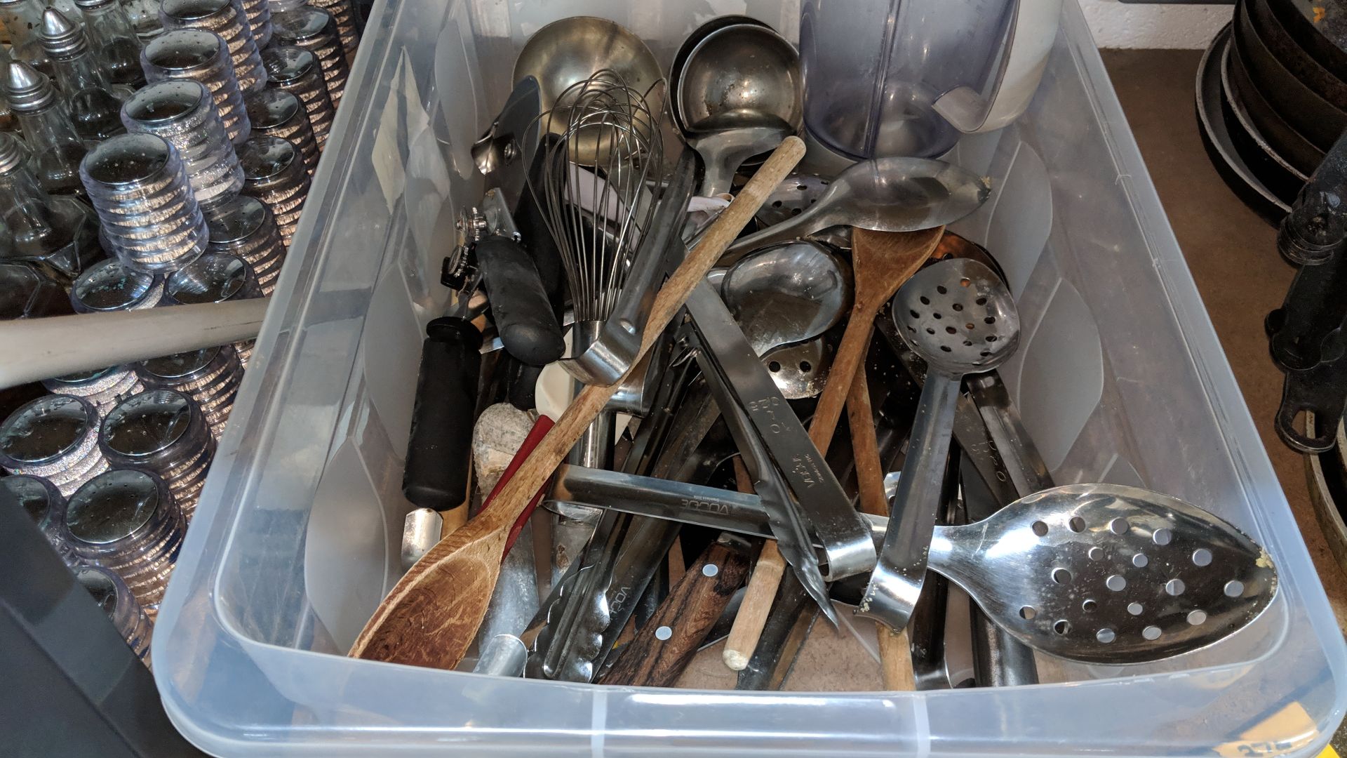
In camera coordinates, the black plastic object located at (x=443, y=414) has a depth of 63.5 cm.
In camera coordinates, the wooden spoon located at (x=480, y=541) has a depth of 55.9 cm.
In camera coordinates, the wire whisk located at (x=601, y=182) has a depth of 77.7 cm.
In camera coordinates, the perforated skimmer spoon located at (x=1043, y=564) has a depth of 56.6 cm.
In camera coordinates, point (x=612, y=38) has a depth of 83.2 cm.
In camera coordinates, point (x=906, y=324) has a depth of 69.5 cm.
